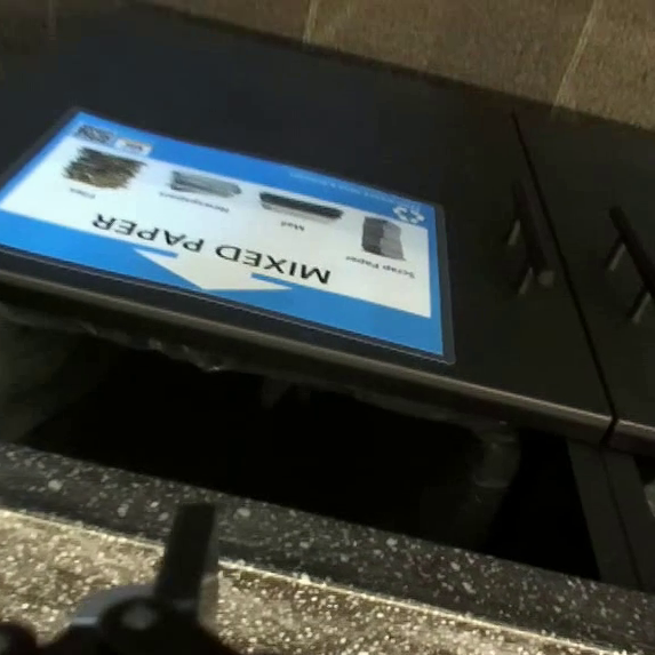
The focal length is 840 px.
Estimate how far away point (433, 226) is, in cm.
61.0
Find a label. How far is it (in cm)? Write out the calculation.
Position in the image: (142, 207)
Endpoints: (13, 173), (445, 285)
Size in the image = √((445 − 13)² + (285 − 173)²) = 446 px
Actual size ≈ 28.5 cm
Depth = focal length × actual size ÷ size in the image = 840 × 28.5 ÷ 446 = 53.7 cm
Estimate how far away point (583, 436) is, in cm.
46.6
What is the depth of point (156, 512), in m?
0.312
